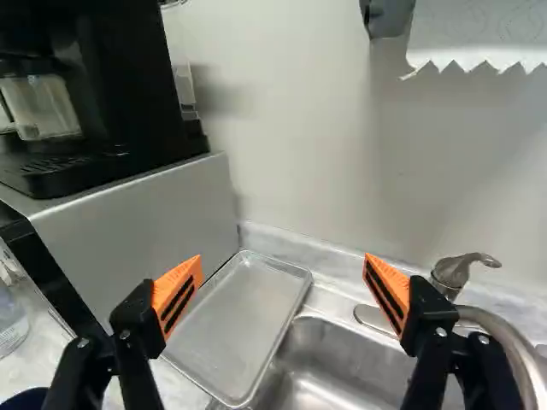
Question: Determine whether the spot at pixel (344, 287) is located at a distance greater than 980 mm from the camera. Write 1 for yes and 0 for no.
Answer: 0

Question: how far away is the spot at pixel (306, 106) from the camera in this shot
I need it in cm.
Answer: Approximately 41.4 cm.

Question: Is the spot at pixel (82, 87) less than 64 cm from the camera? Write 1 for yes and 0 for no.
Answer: 1

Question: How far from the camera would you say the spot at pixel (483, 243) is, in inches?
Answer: 15.0 in or so.

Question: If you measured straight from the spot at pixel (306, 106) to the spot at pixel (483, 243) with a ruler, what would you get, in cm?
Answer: That's roughly 43.8 cm.

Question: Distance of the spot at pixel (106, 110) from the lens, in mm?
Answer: It's roughly 282 mm from the lens.

